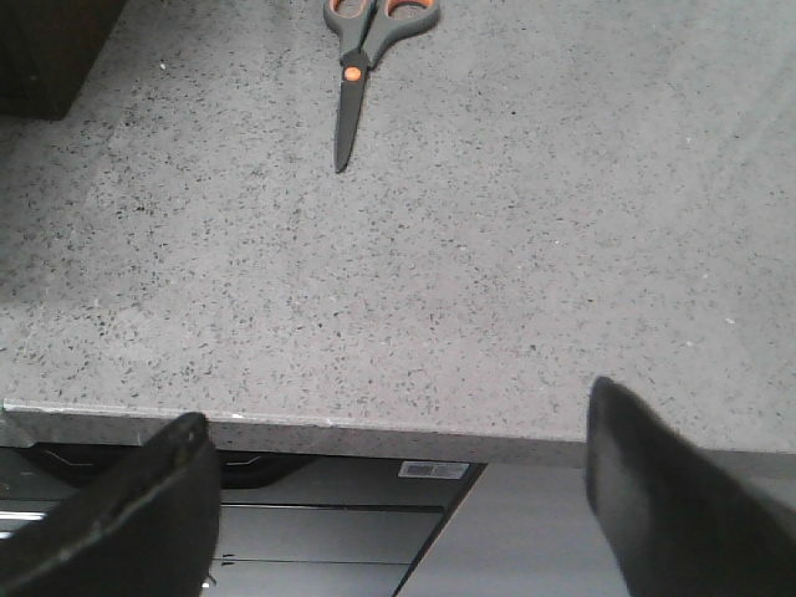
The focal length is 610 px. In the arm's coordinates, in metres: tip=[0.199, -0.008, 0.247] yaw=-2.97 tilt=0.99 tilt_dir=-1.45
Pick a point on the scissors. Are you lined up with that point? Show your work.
Scissors: at (368, 31)
Going straight down, the gripper lands at: (379, 591)
Error right in the image: about -0.011 m
Error up in the image: about 0.341 m
Image right, in the arm's axes = (cos(yaw), sin(yaw)) = (cos(-2.97), sin(-2.97)) = (-0.985, -0.171)
Image up, in the arm's axes = (-sin(yaw), cos(yaw)) = (0.171, -0.985)
Move = error right * image right + error up * image up = -0.011 * (-0.985, -0.171) + 0.341 * (0.171, -0.985) = (0.069, -0.334) m
Target = tip + move = (0.199, -0.008) + (0.069, -0.334) = (0.268, -0.342) m
Distance to move = sqrt(0.069^2 + (-0.334)^2) = 0.341 m
Lined up (within 0.02 m)? 0.341 >= 0.02, so no
